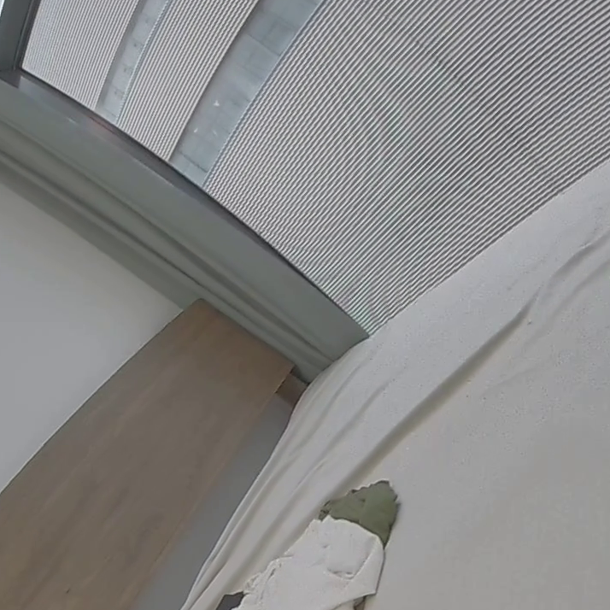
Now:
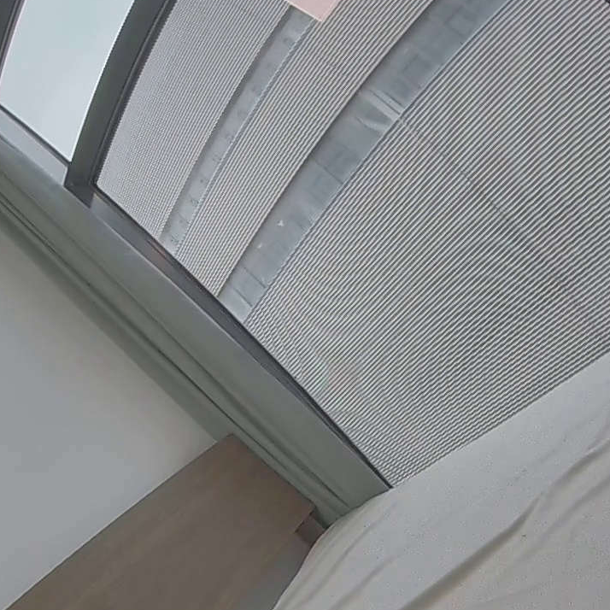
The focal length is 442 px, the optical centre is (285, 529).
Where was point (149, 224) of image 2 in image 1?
[83, 99]
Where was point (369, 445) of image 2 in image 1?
[342, 296]
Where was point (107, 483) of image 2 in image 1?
[77, 363]
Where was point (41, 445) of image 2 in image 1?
[3, 335]
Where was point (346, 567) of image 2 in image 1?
[339, 406]
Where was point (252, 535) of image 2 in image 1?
[235, 396]
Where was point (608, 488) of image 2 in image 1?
[608, 269]
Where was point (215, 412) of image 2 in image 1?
[181, 278]
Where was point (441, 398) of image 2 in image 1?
[416, 237]
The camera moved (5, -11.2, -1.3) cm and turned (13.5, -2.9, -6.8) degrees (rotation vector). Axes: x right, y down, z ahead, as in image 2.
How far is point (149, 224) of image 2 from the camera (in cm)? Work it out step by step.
Match in image 1: (83, 99)
Lens distortion: too large to triangulate
Depth ≈ 134.3 cm
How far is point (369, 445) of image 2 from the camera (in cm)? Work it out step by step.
Match in image 1: (342, 296)
Lens distortion: too large to triangulate
Depth ≈ 140.5 cm
